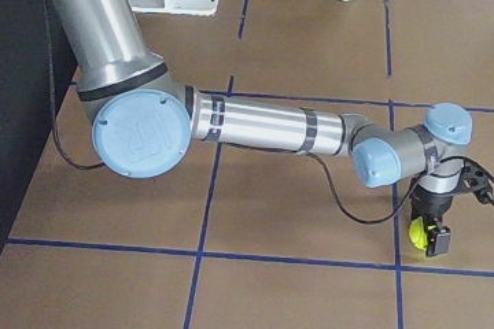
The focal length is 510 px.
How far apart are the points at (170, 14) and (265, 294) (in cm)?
81.2
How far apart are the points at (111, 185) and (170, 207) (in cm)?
14.8
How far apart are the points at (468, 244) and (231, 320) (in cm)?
49.6
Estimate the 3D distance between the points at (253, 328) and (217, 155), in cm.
38.3
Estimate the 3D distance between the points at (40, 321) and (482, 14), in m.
1.290
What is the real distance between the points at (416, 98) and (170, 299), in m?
0.721
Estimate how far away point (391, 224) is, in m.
1.059
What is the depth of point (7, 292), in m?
0.979
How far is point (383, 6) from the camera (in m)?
1.434
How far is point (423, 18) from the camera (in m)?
1.406
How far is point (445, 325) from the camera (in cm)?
94.6
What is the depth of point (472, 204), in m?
1.084
